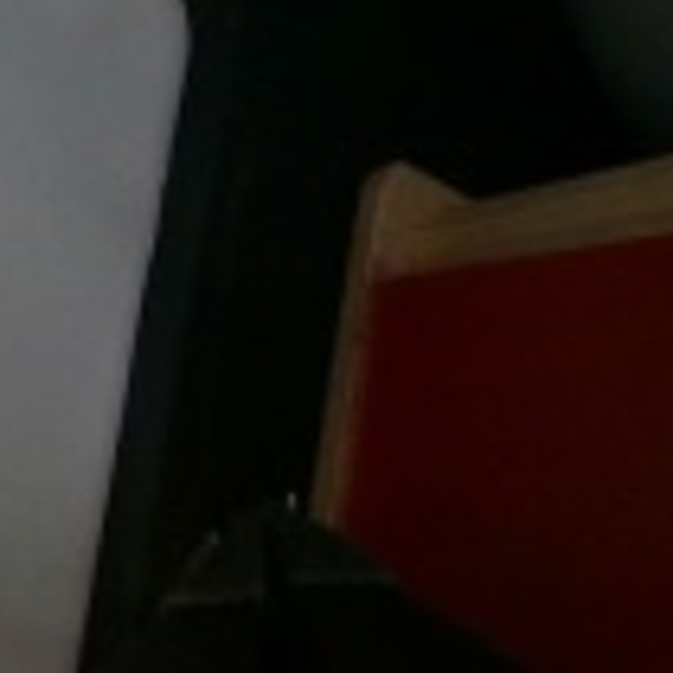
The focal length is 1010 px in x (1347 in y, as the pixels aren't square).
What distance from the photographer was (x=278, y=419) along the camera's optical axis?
19.4 cm

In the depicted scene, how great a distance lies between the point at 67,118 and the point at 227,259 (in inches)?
1.41

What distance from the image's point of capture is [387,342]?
181 mm

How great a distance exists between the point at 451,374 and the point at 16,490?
0.074 meters

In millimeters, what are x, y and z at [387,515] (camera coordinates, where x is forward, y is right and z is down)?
(170, 8, 23)

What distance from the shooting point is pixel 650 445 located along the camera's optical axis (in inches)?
5.19

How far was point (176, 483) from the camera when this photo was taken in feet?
0.596

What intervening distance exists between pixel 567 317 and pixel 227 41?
0.080 metres

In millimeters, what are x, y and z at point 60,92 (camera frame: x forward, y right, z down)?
(173, -48, -32)

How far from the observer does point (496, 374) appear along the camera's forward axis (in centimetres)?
15.8

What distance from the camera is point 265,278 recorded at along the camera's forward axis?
19.5 cm

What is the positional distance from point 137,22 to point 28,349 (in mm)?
49

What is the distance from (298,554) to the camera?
0.121m

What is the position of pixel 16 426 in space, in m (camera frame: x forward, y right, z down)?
(0.165, -0.055, 0.011)

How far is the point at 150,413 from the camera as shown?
7.08 inches

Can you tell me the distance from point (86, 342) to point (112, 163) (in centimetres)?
2.5

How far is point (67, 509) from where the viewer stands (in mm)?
170
